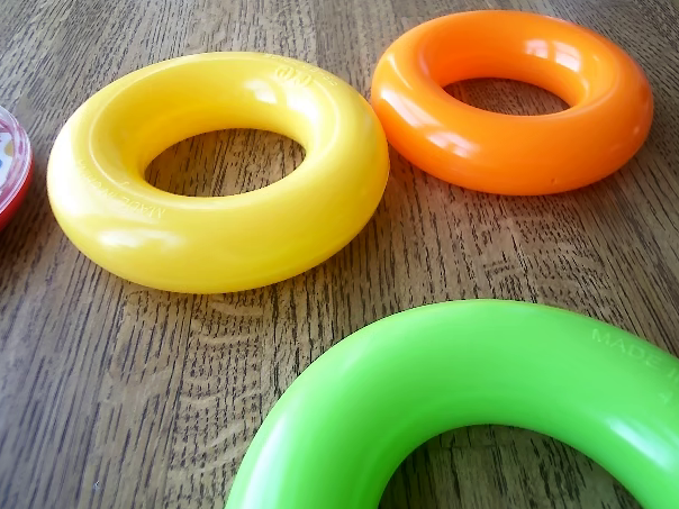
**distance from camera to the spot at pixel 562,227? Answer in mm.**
170 mm

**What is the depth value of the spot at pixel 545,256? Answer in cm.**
16.2 cm

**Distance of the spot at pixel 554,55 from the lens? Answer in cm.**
20.0 cm

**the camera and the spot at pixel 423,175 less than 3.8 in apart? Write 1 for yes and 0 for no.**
0

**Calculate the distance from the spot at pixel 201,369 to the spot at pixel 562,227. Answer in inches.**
4.2 in

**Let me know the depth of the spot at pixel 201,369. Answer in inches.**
5.4 in

